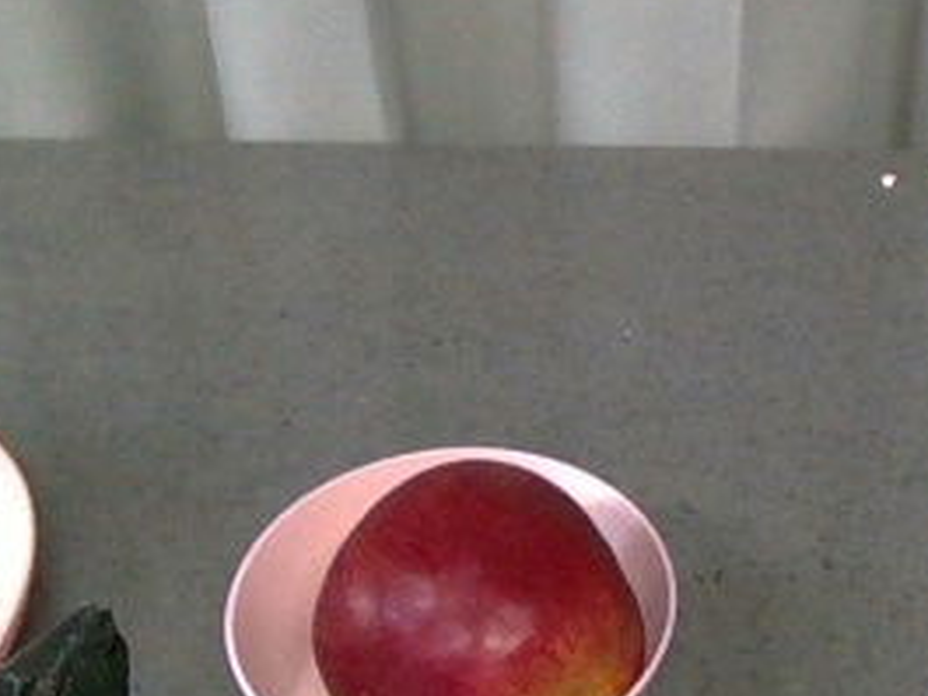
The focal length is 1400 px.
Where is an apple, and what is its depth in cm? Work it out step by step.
Location: (474, 631)
Endpoints: (327, 687), (606, 548)
Span in the image = √((606 − 327)² + (687 − 548)²) = 312 px
Real span ≈ 8.1 cm
Depth = focal length × real span ÷ span in the image = 1400 × 8.1 ÷ 312 = 36.3 cm
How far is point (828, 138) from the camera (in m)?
0.714
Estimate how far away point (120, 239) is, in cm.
64.7
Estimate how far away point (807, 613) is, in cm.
43.6
